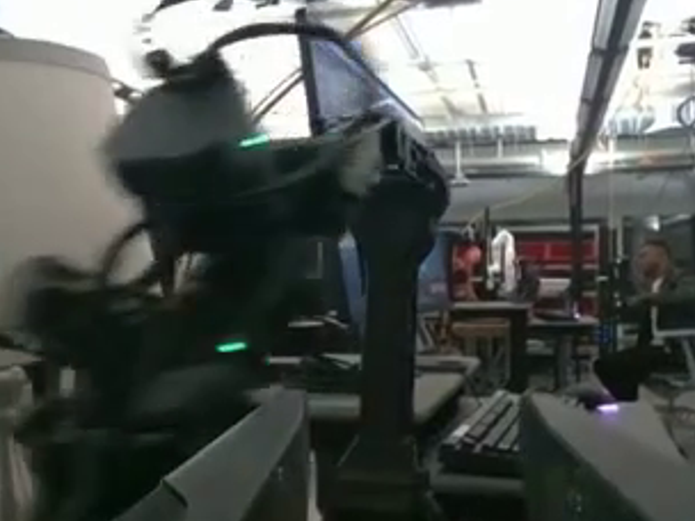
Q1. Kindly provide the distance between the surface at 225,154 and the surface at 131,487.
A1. 5.4 inches

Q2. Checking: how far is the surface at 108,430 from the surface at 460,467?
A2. 26.4 inches

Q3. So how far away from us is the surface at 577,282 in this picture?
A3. 182.7 inches

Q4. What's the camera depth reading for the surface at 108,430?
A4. 11.4 inches

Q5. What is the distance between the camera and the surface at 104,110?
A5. 21.1 inches

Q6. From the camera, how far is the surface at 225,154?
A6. 12.0 inches

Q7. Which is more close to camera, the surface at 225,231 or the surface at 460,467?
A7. the surface at 225,231

